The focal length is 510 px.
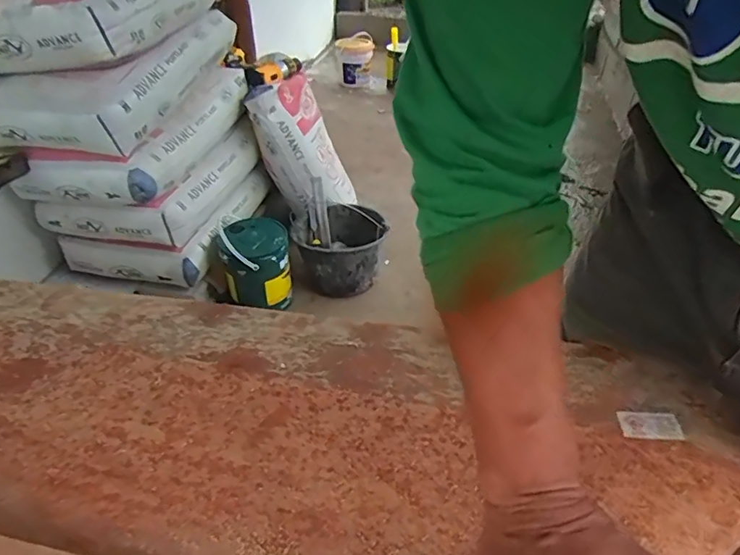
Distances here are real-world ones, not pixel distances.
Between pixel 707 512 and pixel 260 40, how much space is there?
2498 mm

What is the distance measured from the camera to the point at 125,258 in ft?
3.982

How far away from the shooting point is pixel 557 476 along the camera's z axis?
0.905ft

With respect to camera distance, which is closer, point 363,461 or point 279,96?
point 363,461

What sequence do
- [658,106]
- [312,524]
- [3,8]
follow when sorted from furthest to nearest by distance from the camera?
[3,8] → [312,524] → [658,106]

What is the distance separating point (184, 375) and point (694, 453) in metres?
0.483

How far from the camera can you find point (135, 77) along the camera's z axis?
988 mm

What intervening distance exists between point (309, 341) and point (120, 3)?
74.9 cm

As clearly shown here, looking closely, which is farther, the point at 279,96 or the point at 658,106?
the point at 279,96

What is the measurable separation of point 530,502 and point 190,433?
1.056 feet

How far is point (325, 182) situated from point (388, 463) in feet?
3.866

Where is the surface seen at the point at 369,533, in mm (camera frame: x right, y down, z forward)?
(-1, 198, 395)

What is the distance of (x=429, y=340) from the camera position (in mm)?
561

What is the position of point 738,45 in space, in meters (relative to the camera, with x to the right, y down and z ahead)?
(0.146, -0.092, 0.202)

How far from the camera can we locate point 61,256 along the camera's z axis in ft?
4.171

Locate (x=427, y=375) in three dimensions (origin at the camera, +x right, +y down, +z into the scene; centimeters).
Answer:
(5.8, 10.0, 52.1)

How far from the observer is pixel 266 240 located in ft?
4.185

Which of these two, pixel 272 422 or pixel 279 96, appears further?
pixel 279 96

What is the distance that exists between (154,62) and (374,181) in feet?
3.449

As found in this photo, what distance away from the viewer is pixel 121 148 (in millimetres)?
1018

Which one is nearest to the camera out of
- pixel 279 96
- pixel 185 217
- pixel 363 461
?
pixel 363 461

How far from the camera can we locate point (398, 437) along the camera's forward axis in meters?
0.463

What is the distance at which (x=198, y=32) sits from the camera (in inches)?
46.11
